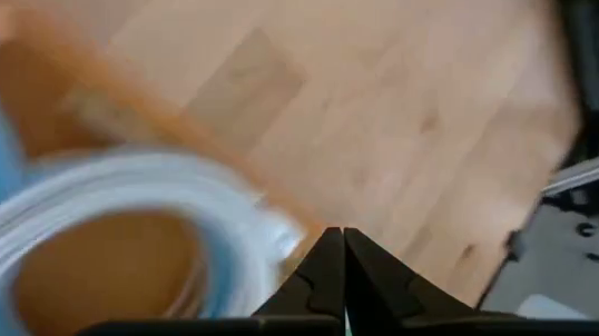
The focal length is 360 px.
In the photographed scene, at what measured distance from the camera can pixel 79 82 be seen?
15.2 centimetres

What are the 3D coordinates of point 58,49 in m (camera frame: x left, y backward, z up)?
(0.096, -0.146, 0.047)

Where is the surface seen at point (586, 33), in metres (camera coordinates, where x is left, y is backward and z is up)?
(-0.356, -0.440, 0.166)

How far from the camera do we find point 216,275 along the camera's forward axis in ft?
0.639

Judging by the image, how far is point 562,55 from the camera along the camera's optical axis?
41.1cm

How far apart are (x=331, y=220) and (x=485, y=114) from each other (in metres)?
0.208

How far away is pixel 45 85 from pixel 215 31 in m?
0.077

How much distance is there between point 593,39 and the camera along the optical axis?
449 mm

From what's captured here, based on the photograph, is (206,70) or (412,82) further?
(412,82)

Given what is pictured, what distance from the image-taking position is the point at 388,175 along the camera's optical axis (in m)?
0.303

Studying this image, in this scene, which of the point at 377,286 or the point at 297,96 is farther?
the point at 297,96

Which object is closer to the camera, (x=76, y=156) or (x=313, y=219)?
(x=76, y=156)

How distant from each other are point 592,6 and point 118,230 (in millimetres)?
544

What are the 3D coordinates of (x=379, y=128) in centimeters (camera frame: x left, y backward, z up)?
(-6.3, -28.3, 3.1)

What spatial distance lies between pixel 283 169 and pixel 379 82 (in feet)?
0.374

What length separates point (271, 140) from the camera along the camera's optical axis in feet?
0.685

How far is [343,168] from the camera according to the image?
267mm

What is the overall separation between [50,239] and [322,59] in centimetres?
16.5

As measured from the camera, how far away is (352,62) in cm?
23.0

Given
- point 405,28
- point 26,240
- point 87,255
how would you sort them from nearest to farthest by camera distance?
point 26,240
point 87,255
point 405,28

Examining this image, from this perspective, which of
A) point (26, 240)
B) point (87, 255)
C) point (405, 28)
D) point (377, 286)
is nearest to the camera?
point (377, 286)

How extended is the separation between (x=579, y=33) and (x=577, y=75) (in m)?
0.059

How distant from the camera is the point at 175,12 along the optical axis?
16.7 cm
